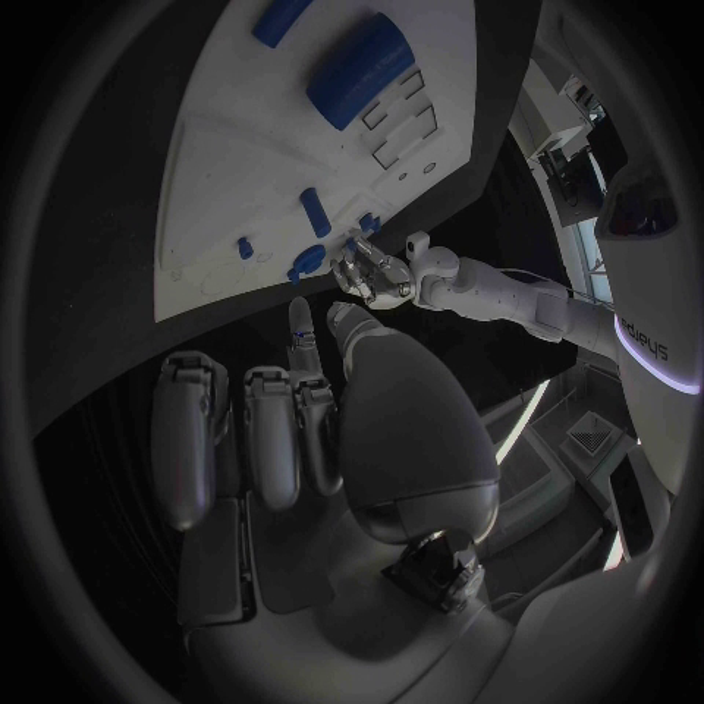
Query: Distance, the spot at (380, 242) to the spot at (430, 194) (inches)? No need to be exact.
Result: 7 in
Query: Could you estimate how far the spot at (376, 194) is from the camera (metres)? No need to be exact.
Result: 0.25 m
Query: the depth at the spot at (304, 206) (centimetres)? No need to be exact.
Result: 17 cm
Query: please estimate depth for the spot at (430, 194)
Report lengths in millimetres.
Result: 353 mm
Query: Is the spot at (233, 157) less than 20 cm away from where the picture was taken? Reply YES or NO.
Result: YES
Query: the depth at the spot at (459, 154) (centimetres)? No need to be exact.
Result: 24 cm
